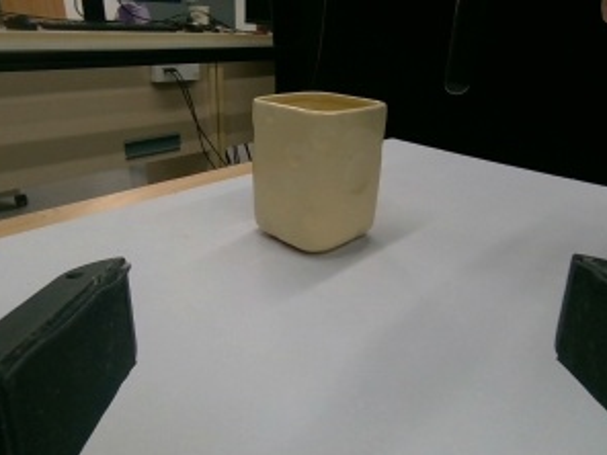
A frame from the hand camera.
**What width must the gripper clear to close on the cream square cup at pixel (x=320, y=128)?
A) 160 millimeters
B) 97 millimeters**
B)

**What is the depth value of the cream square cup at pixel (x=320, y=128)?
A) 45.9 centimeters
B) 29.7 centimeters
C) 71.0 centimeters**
B)

